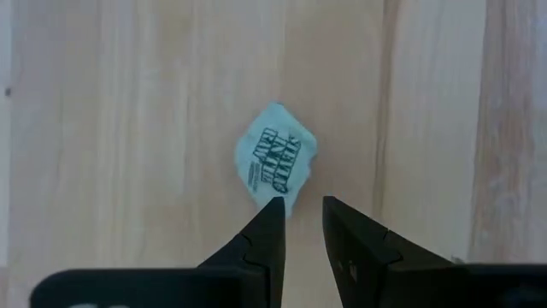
How wide is the pale green paper packet at pixel (276, 148) from the gripper's point of view in cm? Roughly is fine. Leave out the unit. 4
